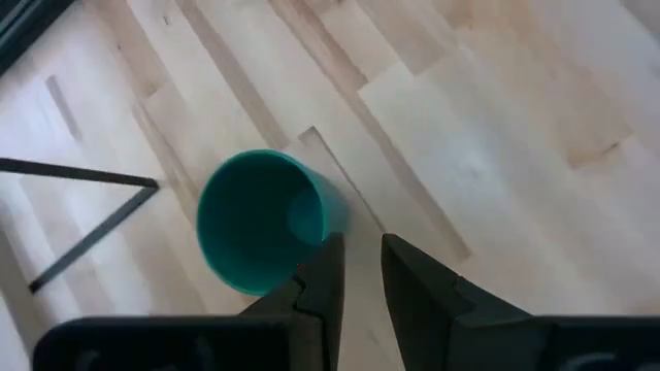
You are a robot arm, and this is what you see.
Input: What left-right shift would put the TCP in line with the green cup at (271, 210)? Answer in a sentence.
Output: Laterally, the green cup at (271, 210) lies away from the gripper tips by 5.9 cm to the left.
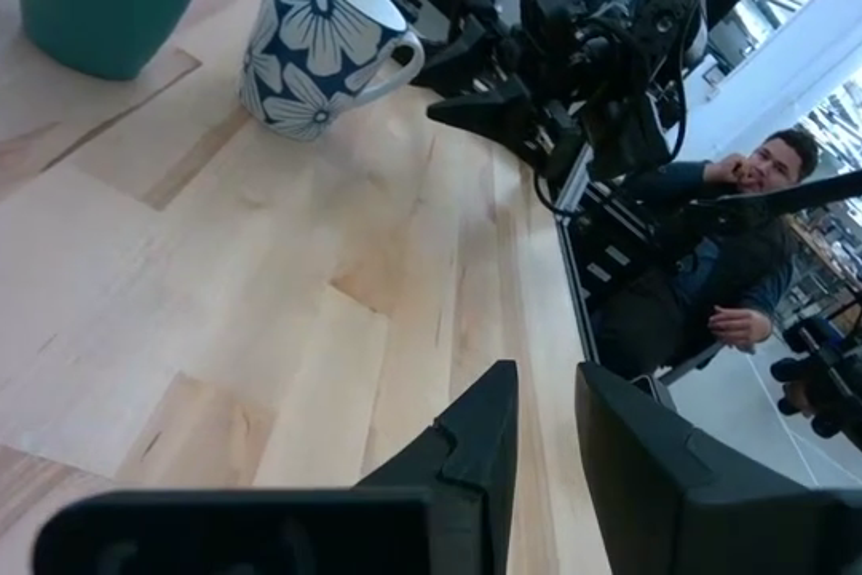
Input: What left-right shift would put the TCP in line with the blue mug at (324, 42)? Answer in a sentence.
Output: Laterally, the blue mug at (324, 42) lies away from the gripper tips by 12.0 cm to the left.
